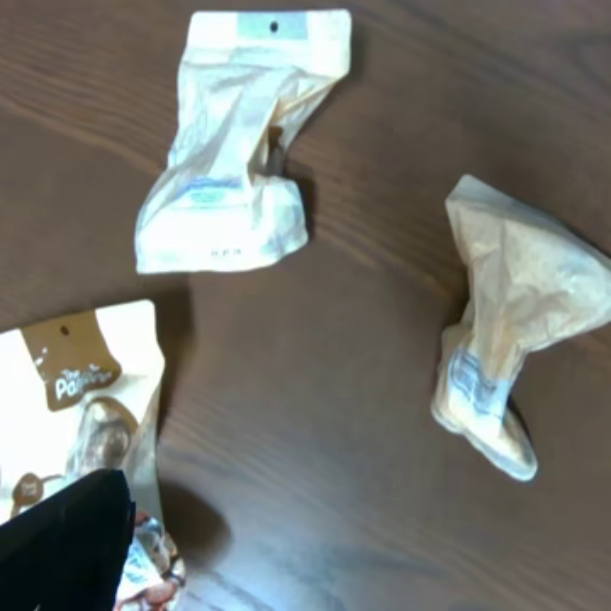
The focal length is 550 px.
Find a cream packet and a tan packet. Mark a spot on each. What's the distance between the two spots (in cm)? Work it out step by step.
Cream packet: at (552, 289), depth ≈ 38.6 cm
Tan packet: at (70, 370), depth ≈ 39.5 cm
Difference across the image ≈ 34.7 cm
Depth difference = 39.5 - 38.6 = 0.9 cm
Distance = √(difference across the image² + depth difference²) = √(34.7² + 0.9²) = 34.7 cm
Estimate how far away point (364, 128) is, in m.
0.457
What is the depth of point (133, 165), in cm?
45.2
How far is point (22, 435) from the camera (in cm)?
39.5
